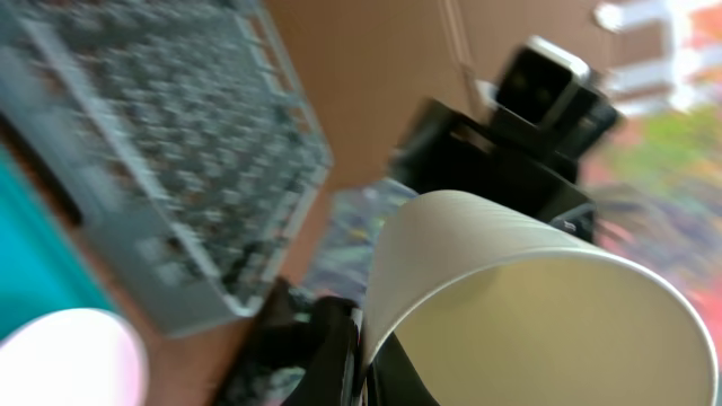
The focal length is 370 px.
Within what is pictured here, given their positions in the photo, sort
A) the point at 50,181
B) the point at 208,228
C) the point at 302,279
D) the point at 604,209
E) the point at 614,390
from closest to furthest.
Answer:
the point at 614,390
the point at 50,181
the point at 208,228
the point at 302,279
the point at 604,209

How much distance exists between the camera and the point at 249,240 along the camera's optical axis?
52.2 centimetres

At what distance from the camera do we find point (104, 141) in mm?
315

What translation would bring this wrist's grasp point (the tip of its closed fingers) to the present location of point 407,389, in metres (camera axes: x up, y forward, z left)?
(0.004, -0.036, -0.008)

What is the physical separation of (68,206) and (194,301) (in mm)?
150

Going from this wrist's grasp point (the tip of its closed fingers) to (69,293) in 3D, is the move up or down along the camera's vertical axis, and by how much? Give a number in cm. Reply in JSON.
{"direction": "down", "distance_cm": 4.8}

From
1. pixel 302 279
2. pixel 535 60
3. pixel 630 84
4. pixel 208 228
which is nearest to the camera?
pixel 535 60

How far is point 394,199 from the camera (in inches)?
39.93

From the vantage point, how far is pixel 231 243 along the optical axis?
501 millimetres

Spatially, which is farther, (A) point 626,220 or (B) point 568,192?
(A) point 626,220

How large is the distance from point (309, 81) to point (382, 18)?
0.739 feet

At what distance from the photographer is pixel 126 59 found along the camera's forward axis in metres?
0.438

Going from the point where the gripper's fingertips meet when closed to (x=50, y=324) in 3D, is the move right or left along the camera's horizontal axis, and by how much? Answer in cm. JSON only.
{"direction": "left", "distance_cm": 23.6}

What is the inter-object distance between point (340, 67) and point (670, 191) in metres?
0.879

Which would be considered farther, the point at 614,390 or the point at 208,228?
the point at 208,228

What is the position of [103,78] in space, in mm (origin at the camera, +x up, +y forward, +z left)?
(141, 405, 290)

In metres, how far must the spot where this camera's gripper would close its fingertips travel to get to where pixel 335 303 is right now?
0.419

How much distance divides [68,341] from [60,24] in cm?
31.6

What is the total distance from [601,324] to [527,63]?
0.174 metres

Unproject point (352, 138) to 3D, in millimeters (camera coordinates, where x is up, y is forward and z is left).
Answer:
(171, 948, 25)

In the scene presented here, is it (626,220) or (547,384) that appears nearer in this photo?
(547,384)

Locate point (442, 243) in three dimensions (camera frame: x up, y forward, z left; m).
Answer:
(-0.010, 0.095, -0.021)

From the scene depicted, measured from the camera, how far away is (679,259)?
3.250ft

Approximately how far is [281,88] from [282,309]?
0.438 metres

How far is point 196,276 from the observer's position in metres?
0.373

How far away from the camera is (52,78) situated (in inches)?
11.43

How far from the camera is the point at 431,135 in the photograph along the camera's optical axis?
0.243m
